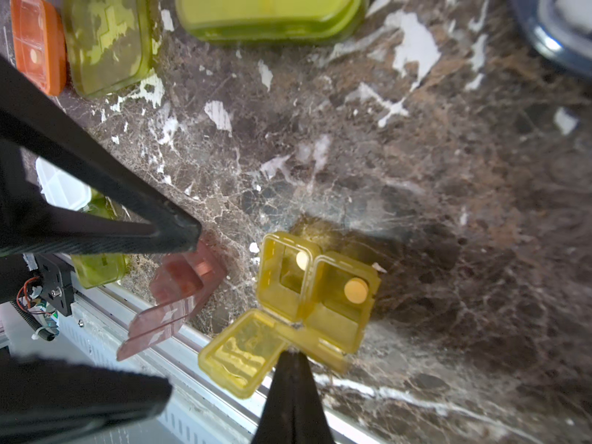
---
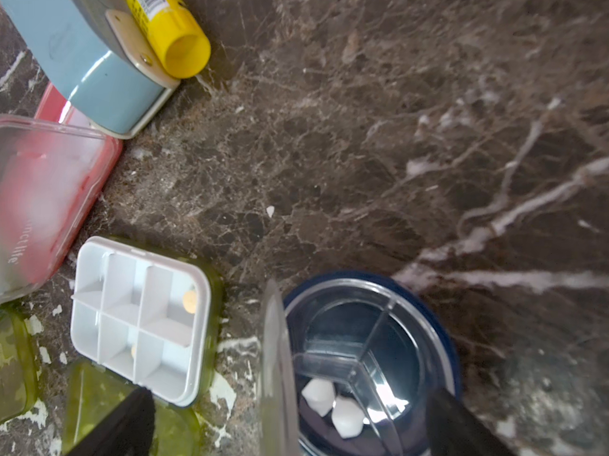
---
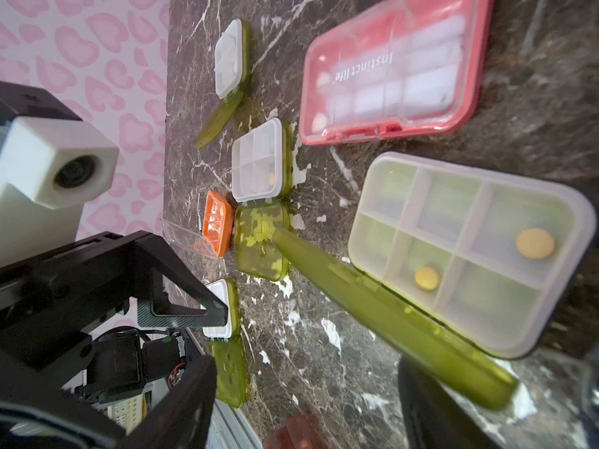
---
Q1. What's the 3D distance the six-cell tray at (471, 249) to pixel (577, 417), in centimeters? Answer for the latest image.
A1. About 6.8 cm

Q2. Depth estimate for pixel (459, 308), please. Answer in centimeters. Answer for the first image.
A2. About 11.0 cm

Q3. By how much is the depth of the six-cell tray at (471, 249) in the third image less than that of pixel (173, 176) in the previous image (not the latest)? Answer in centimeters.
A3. 6.4 cm

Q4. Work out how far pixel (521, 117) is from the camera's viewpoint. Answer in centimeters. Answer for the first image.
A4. About 8.9 cm

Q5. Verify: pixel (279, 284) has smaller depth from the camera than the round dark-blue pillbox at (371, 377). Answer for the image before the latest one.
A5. No

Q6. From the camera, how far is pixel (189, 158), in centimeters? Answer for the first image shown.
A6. About 17.0 cm

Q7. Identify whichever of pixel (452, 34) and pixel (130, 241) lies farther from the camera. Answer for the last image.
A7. Pixel (130, 241)

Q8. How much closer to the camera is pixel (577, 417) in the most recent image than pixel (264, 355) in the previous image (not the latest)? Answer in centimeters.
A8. 5.5 cm

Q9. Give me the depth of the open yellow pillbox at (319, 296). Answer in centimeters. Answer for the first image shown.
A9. About 13.0 cm

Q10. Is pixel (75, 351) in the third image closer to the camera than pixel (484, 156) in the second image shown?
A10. No

